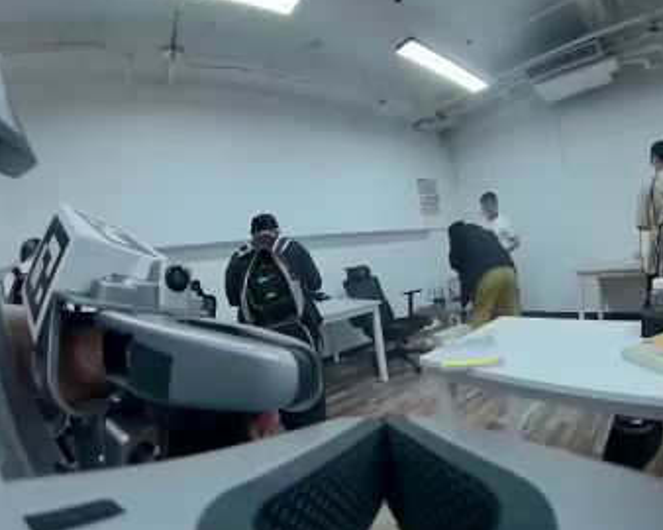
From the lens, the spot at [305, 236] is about 3.3 m away.
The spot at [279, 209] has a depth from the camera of 3.2 m.
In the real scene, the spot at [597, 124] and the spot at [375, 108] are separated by 3.0 m, point to point.
